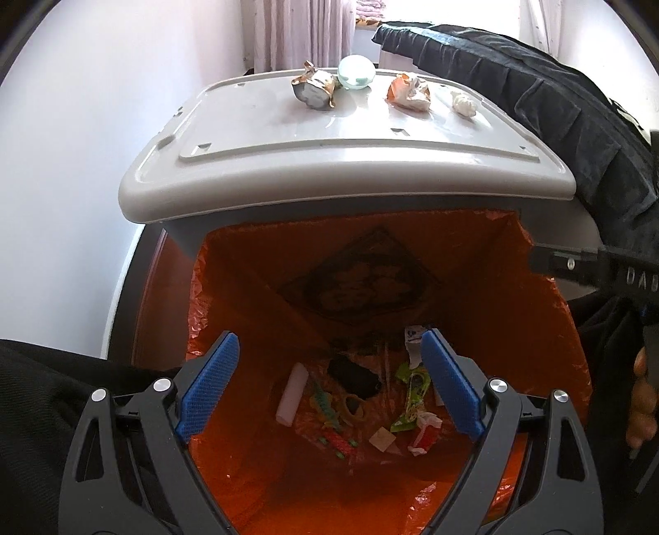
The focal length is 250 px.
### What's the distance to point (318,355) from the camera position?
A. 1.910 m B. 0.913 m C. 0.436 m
C

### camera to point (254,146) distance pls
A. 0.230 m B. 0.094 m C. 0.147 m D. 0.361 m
A

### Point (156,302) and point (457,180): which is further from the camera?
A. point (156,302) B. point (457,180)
A

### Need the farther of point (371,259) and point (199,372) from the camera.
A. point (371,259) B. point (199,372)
A

